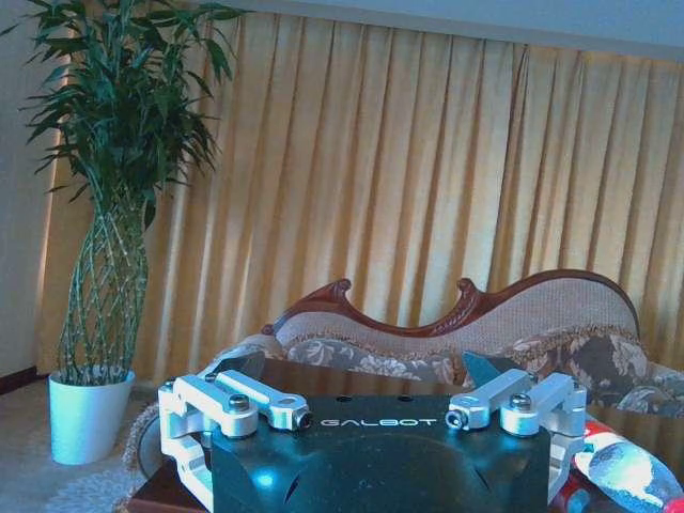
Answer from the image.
d_depth(the spot at pixel (x=34, y=231), the spot at pixel (x=93, y=293)): 0.60 meters
the spot at pixel (x=66, y=270) distance to camera: 2.47 meters
the spot at pixel (x=45, y=360) z distance from camera: 2.51 meters
larger camera distance the spot at pixel (x=24, y=492) or the spot at pixel (x=634, y=130): The spot at pixel (x=634, y=130)
d(the spot at pixel (x=66, y=270), the spot at pixel (x=634, y=130)): 3.45 meters
the spot at pixel (x=34, y=231) to the spot at pixel (x=24, y=492) dist: 1.47 meters
d(the spot at pixel (x=650, y=259), the spot at pixel (x=93, y=293)): 2.98 meters
depth to the spot at pixel (x=650, y=259): 2.47 meters
